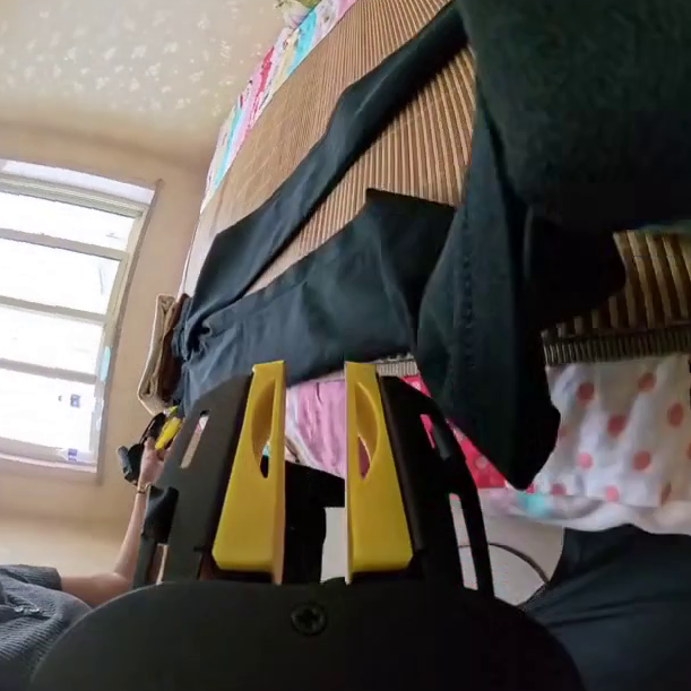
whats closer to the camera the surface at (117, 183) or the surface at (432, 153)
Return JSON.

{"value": "surface at (432, 153)"}

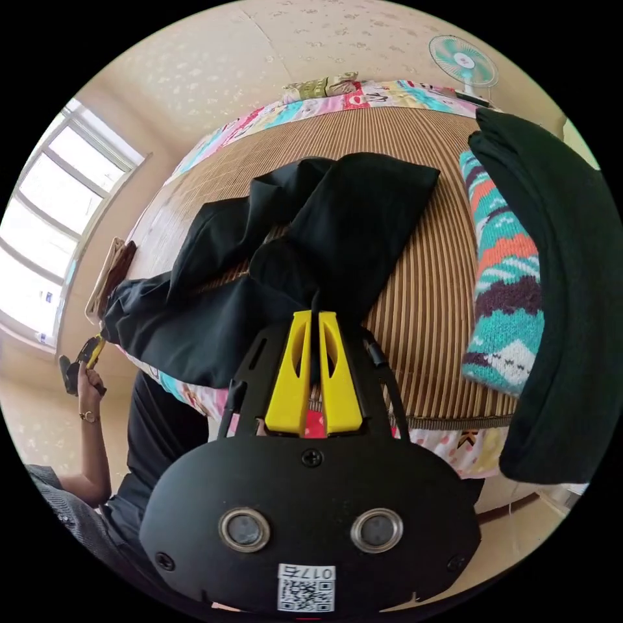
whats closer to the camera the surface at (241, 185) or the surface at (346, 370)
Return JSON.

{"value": "surface at (346, 370)"}

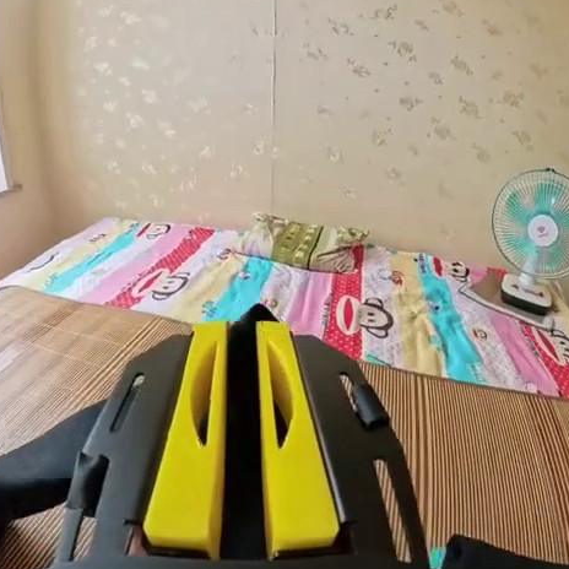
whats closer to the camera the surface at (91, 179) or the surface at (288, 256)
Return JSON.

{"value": "surface at (288, 256)"}

